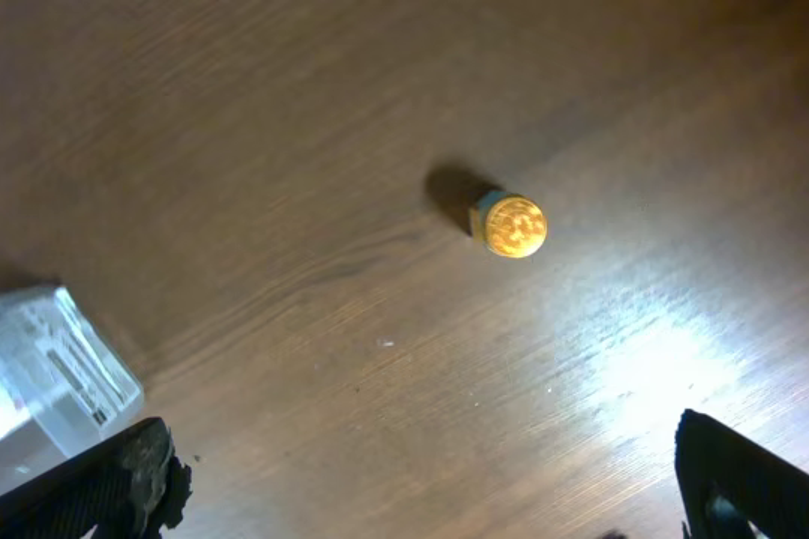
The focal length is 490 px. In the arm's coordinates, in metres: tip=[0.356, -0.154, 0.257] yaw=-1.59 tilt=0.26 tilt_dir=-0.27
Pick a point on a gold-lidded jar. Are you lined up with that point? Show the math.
Gold-lidded jar: pixel (508, 222)
Spot straight below the gripper: (384, 251)
Gap right in the picture ≈ 0.076 m
Gap up in the picture ≈ 0.025 m
Picture right, in the arm's axes = (cos(yaw), sin(yaw)) = (cos(-1.59), sin(-1.59)) = (-0.019, -1.000)
Picture up, in the arm's axes = (-sin(yaw), cos(yaw)) = (1.000, -0.019)
Move = gap right × picture right + gap up × picture up = 0.076 × (-0.019, -1.000) + 0.025 × (1.000, -0.019) = (0.024, -0.076) m
Target = tip + move = (0.356, -0.154) + (0.024, -0.076) = (0.380, -0.230) m
Length of the move = √(0.024² + (-0.076)²) = 0.080 m
Lined up (within 0.02 m)? 0.080 ≥ 0.02, so no
